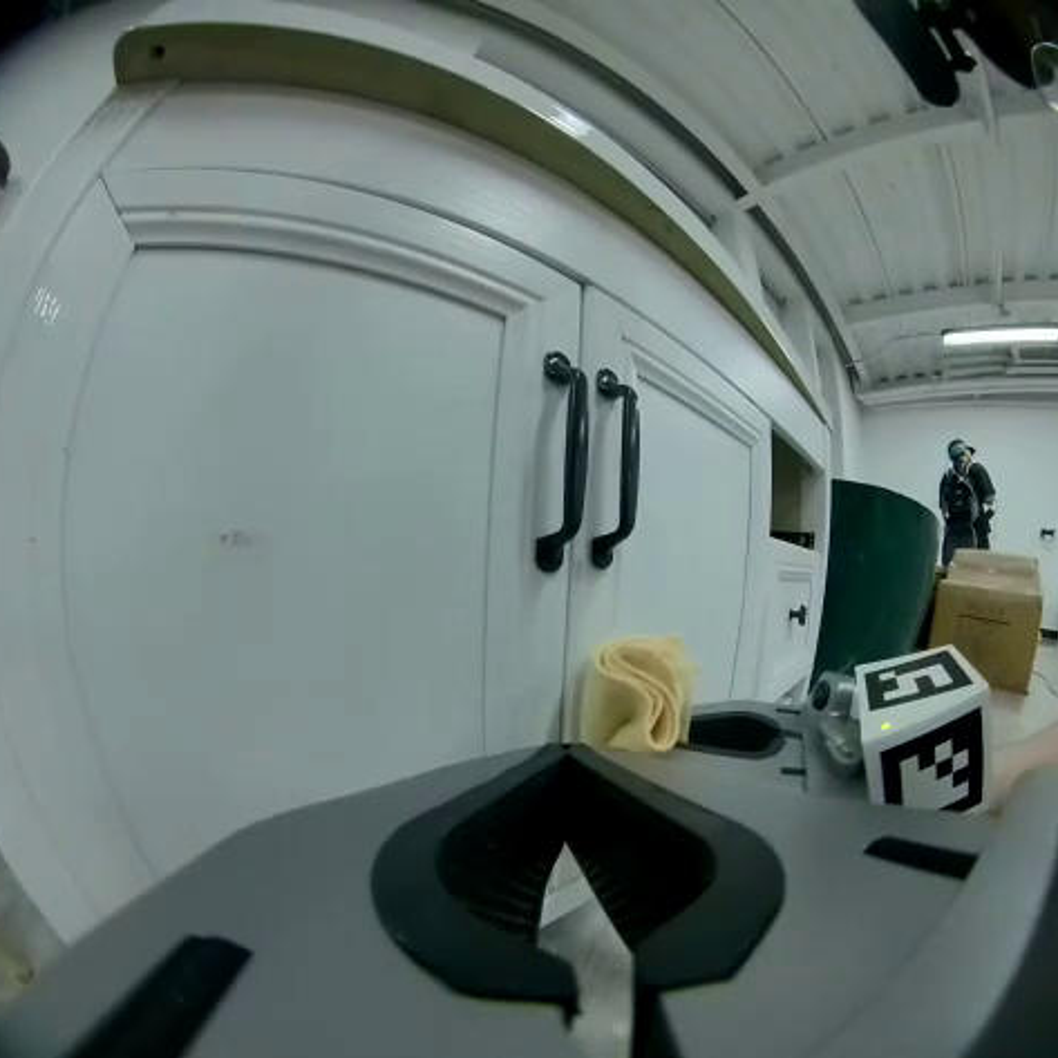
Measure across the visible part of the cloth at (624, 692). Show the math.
Physical size: about 6.2 cm
Endpoints: (579, 689), (689, 698)
Size in the image = sqrt((689 - 579)^2 + (698 - 689)^2) = 110 px
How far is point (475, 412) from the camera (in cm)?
15.5
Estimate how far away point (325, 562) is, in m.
0.122
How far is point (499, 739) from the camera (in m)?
0.175
